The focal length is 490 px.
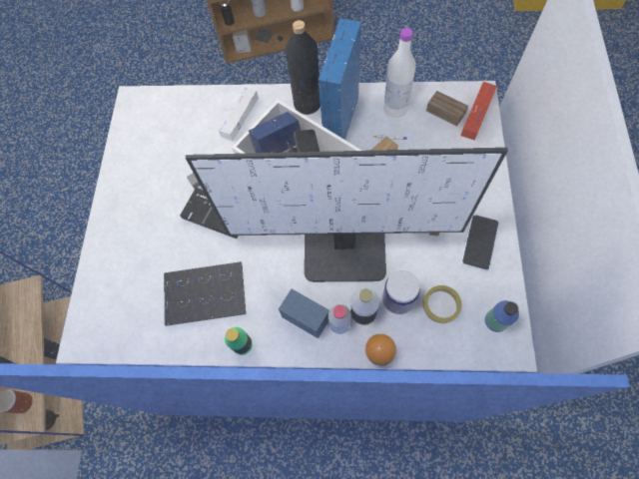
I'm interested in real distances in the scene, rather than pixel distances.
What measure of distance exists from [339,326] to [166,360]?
17.96 inches

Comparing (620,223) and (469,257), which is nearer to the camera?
(620,223)

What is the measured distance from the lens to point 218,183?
3.225ft

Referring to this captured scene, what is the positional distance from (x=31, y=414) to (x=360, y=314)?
4.516ft

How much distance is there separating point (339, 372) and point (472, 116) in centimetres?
93.7

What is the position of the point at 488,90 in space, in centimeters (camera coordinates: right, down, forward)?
(51.0, -45.0, 148.1)

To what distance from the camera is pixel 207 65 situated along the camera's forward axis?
2761mm

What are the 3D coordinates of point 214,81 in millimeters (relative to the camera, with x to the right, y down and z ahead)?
(-582, -874, 2714)

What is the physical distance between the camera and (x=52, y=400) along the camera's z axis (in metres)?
2.073

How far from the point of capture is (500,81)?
2.616 metres

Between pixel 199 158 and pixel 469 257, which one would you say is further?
pixel 469 257

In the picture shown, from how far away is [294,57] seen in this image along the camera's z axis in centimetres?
131.1

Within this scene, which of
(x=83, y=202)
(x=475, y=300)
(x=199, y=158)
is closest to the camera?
(x=199, y=158)

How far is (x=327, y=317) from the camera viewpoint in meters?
1.230

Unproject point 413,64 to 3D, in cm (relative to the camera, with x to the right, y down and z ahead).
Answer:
(25.5, -47.4, 133.0)

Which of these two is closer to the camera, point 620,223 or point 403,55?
point 620,223

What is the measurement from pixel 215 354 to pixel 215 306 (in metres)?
0.123

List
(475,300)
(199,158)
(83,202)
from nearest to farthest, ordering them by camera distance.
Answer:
(199,158) < (475,300) < (83,202)

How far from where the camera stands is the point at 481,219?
135.0 cm

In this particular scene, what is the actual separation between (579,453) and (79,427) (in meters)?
2.003

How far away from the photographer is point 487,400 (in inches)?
43.52

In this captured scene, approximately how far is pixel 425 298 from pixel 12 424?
155.8 centimetres

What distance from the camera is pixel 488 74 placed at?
2638 mm
